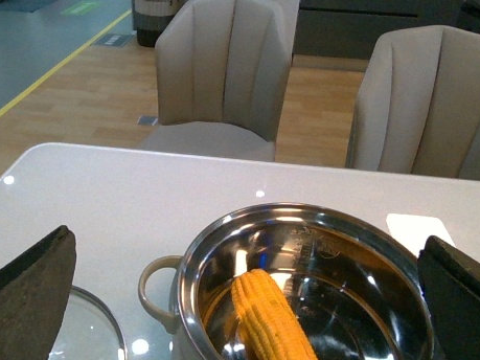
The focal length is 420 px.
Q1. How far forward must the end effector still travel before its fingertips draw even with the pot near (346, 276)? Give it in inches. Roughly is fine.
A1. Only counting the approach direction, the pot near (346, 276) is forward of the fingertip plane by 9 in.

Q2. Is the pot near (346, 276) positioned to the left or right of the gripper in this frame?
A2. With respect to the fingers, the pot near (346, 276) is located on the right.

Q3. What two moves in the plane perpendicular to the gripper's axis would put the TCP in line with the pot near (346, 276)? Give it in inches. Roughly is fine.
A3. In the gripper frame, pointing the fingers straight at the pot near (346, 276) calls for a shift of 5 in right and 10 in down.

